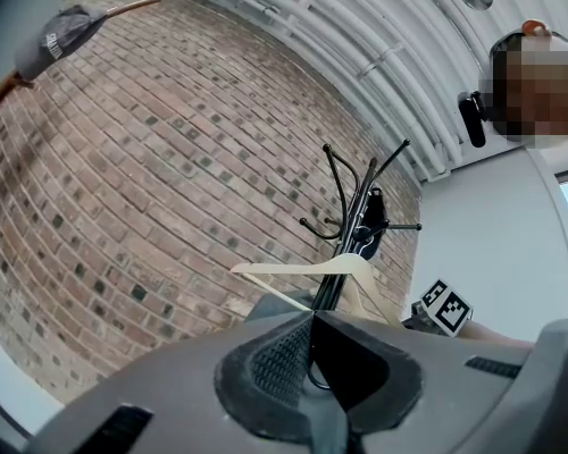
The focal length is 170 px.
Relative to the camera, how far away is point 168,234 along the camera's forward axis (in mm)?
501

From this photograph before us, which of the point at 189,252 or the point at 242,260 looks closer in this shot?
the point at 189,252

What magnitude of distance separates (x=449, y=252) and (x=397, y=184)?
647mm

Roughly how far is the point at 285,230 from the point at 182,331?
0.50m

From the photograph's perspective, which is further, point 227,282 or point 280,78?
point 280,78

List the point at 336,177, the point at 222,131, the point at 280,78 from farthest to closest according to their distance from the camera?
the point at 280,78 > the point at 222,131 > the point at 336,177

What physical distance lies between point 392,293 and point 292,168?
93.3cm

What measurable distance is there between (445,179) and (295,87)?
1.51 meters

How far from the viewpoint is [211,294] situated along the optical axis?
522mm

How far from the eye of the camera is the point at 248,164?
2.123 feet

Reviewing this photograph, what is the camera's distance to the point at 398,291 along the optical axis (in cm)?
91.9

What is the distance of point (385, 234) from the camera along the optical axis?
0.94 m

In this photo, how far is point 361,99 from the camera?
1.01 metres

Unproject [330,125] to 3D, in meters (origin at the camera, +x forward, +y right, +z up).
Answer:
(0.890, 0.253, 0.598)

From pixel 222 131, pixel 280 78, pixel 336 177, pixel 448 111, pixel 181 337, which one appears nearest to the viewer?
pixel 336 177

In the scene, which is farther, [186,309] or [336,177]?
[186,309]

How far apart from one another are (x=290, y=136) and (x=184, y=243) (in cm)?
62.8

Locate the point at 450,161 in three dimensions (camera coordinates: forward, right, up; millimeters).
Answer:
(937, 1305, 538)

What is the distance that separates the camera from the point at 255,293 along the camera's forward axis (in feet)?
1.90

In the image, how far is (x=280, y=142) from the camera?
72.5cm

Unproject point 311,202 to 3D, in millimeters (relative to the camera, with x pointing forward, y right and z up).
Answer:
(741, 121, 108)

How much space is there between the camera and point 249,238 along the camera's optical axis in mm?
605

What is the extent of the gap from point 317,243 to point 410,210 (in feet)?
3.26
